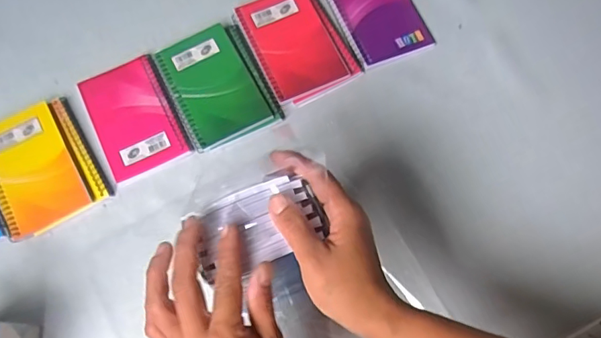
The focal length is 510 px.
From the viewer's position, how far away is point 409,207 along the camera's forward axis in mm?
490

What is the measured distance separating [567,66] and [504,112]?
90 mm

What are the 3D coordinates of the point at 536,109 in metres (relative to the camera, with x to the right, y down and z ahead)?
(0.246, -0.060, 0.541)

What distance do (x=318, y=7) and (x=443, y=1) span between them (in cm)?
14.0

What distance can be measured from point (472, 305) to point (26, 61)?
0.534m

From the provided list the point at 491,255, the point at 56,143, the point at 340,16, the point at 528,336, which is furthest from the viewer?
the point at 340,16

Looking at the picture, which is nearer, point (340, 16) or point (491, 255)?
point (491, 255)

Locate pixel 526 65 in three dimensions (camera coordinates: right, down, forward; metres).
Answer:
(0.241, -0.108, 0.559)

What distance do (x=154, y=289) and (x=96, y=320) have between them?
174 millimetres

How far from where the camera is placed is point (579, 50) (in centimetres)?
56.3

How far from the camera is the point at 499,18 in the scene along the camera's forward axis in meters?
0.577

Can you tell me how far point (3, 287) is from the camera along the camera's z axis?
1.578ft

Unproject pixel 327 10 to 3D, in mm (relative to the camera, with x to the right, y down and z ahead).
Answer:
(30, -173, 586)

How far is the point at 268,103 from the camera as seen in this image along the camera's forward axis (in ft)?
1.773

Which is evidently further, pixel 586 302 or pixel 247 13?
pixel 247 13

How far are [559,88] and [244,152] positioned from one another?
0.338 m

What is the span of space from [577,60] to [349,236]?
0.380m

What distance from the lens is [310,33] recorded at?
0.572 metres

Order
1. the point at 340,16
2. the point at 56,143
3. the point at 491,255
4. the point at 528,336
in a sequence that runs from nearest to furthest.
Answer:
the point at 528,336
the point at 491,255
the point at 56,143
the point at 340,16

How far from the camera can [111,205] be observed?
0.506 m

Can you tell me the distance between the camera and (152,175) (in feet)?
1.707

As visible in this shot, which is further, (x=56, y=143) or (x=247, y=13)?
(x=247, y=13)

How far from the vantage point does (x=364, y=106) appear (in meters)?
0.535
